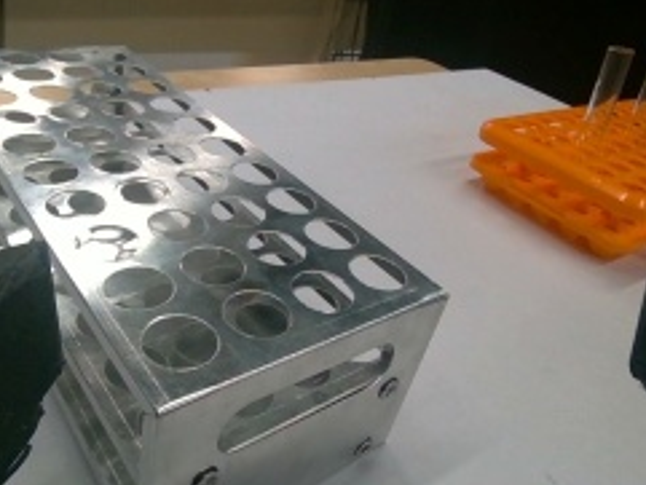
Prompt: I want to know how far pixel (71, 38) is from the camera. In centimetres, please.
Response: ~151.6cm

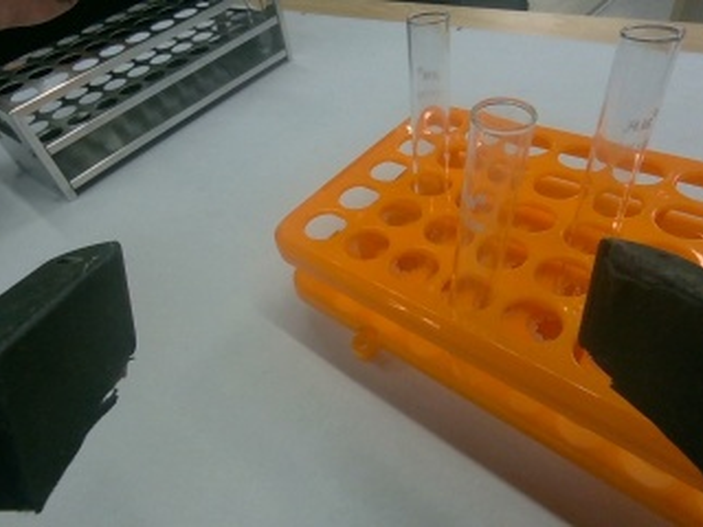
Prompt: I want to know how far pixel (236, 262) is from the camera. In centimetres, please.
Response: ~26.6cm

